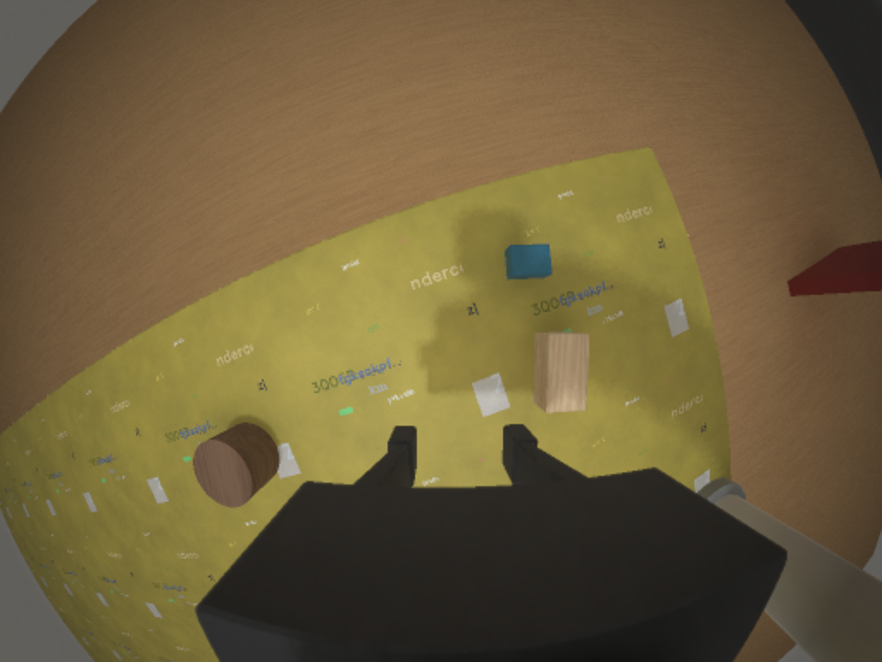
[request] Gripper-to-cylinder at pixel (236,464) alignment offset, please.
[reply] left 15.1 cm / down 4.1 cm
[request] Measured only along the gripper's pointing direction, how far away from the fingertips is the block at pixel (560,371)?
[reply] ~6.5 cm
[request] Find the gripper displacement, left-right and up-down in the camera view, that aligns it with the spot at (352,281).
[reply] left 7.4 cm / up 8.9 cm
